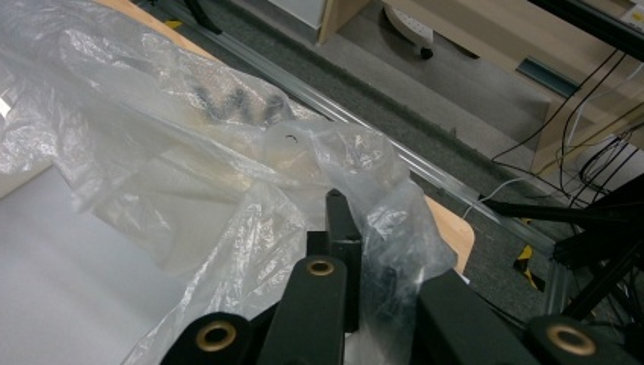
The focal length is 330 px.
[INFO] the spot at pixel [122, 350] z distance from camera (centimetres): 32.4
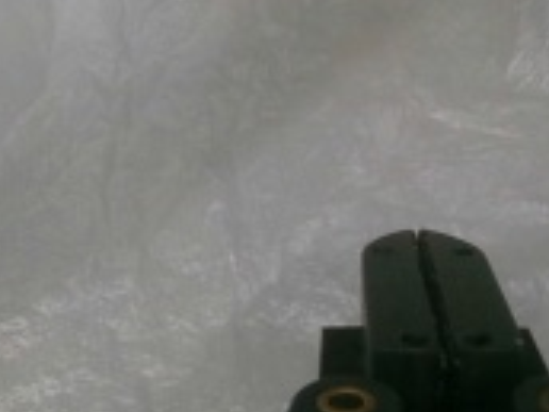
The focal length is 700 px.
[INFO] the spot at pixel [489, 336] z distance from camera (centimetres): 8.1
